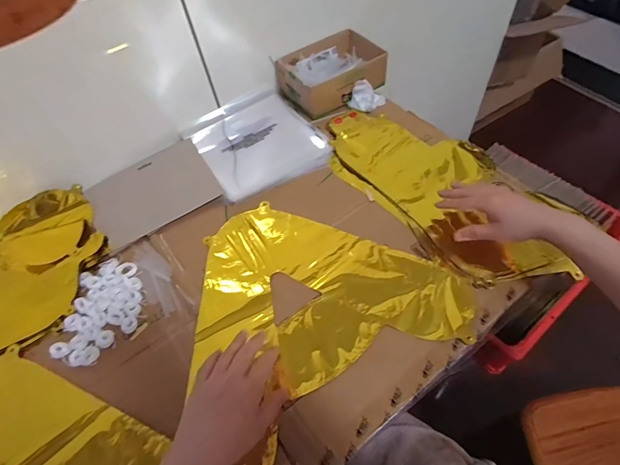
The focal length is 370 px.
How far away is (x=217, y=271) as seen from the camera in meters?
0.528

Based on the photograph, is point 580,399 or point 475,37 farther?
point 475,37

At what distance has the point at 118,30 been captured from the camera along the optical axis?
549 millimetres

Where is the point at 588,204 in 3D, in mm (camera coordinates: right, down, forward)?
(671, -66, 883)

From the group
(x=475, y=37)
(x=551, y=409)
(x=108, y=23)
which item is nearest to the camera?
(x=108, y=23)

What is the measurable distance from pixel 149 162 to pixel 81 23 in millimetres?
228

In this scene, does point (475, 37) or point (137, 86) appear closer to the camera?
point (137, 86)

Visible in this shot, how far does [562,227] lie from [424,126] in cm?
32.9

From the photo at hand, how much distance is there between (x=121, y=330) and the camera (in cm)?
49.0

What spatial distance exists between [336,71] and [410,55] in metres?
0.714

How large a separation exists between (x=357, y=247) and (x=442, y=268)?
0.122 metres

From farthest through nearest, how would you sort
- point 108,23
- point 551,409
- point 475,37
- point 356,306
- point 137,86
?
point 475,37 > point 551,409 > point 137,86 > point 108,23 > point 356,306

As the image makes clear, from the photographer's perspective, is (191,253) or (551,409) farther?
(551,409)

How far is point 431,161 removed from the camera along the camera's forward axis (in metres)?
0.619

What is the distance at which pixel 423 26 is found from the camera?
1.247 m

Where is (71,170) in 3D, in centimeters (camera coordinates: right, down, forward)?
(-40.0, -10.4, 61.2)

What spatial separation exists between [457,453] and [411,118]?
572mm

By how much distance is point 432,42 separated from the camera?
1264mm

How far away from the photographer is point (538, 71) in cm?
172.4

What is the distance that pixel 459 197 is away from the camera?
502mm

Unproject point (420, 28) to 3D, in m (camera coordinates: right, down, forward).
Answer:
(0.380, -0.697, 1.257)

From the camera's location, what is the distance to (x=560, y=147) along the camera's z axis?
1.828 meters

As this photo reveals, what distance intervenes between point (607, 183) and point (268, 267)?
1.854 m
